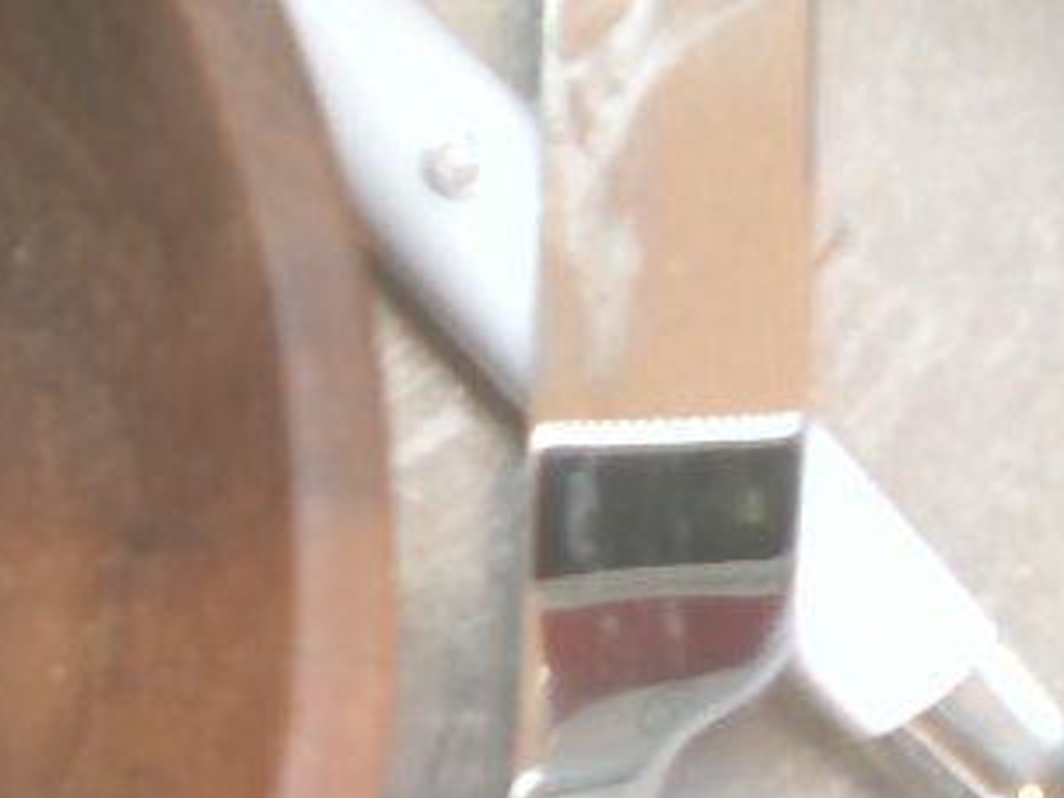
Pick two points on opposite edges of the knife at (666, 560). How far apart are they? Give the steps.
Physical size ≈ 2.0 cm
Edge pixels: (529, 553), (791, 568)
Size in pixels = sqrt((791 - 529)^2 + (568 - 553)^2) = 262 px
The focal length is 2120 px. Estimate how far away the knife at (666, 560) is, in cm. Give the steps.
Distance from the camera = focal length * physical size / size in pixels = 2120 * 2.0 / 262 = 16.2 cm
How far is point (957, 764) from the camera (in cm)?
16.9
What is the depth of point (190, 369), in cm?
14.2
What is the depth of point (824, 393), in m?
0.177
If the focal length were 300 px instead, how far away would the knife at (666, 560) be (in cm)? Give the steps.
Distance from the camera = focal length * physical size / size in pixels = 300 * 2.0 / 262 = 2.3 cm
